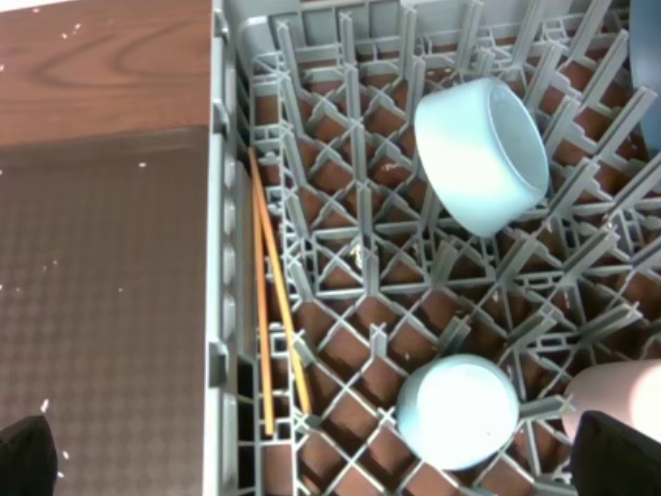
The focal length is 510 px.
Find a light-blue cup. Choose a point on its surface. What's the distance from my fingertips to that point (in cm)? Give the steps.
Where the fingertips would meet: pixel (313, 457), depth: about 9.5 cm
Light-blue cup: pixel (480, 147), depth: about 33.2 cm
Ahead = object depth - fingertip depth = 33.2 - 9.5 = 23.7 cm
Right of the fingertips: about 11.0 cm
Down from the fingertips: about -11.7 cm
Total distance = sqrt(ahead^2 + right^2 + down^2) = sqrt(23.7^2 + 11.0^2 + (-11.7)^2) = 28.6 cm
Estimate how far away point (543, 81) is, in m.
0.431
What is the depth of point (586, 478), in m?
0.087
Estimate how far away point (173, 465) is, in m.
0.396
